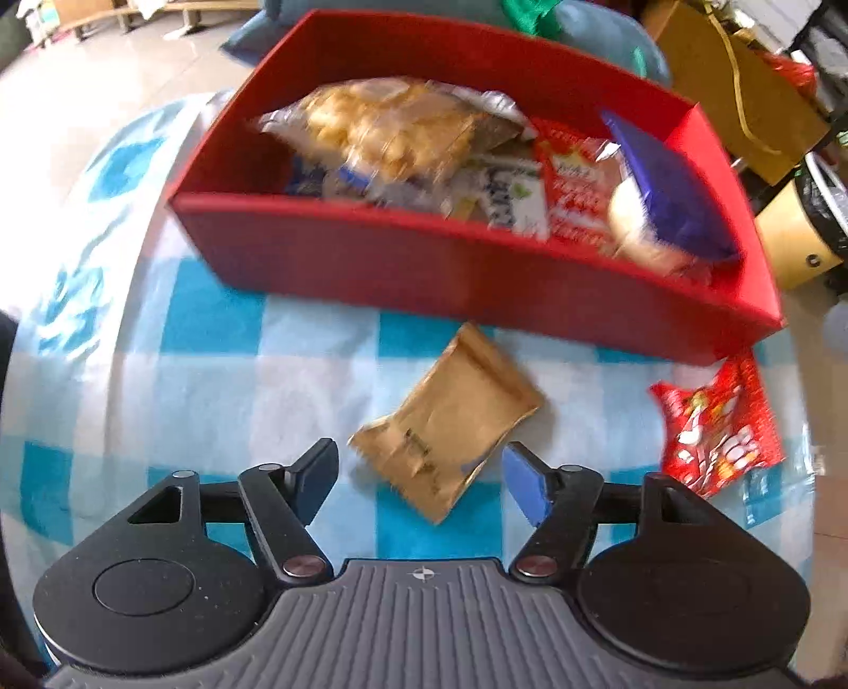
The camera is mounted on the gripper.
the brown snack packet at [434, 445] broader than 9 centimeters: No.
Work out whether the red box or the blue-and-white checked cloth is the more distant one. blue-and-white checked cloth
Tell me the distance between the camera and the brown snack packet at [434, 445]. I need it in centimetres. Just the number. 14.9
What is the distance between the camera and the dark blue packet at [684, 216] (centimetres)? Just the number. 14.8
